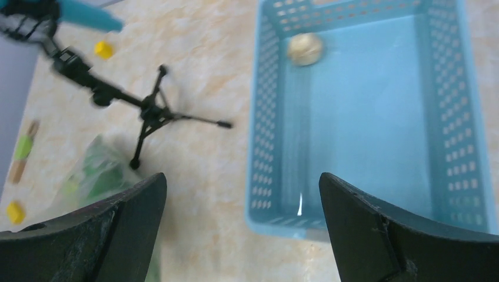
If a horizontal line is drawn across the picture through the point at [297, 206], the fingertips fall above it.
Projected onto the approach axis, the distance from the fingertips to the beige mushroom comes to 23.4 cm.
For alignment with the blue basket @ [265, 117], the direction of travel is right.
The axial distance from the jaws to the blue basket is 15.0 cm.
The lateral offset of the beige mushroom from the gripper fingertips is 7.9 cm right.
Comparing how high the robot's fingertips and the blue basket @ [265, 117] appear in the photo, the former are lower.
